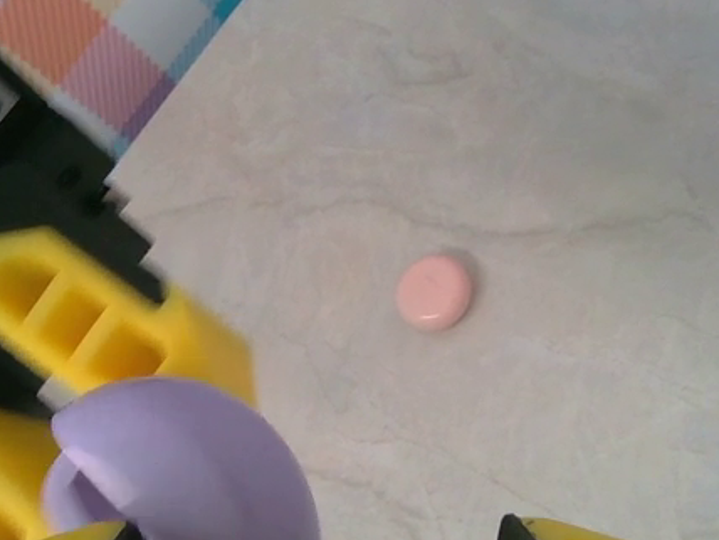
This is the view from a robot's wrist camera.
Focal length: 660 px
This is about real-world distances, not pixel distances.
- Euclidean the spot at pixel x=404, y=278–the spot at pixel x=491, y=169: 98 millimeters
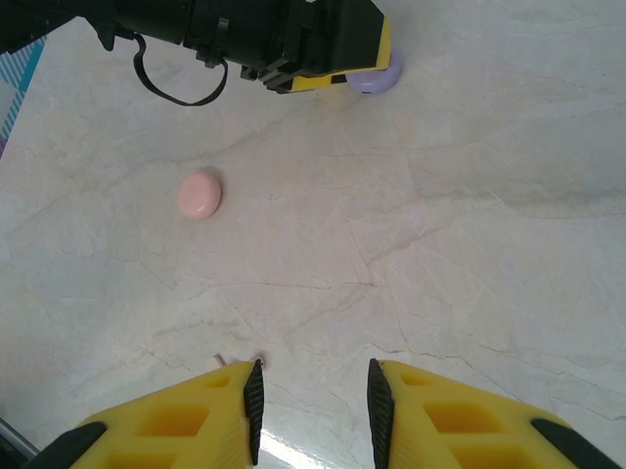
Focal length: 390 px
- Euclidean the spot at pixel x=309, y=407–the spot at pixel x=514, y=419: 271 millimeters
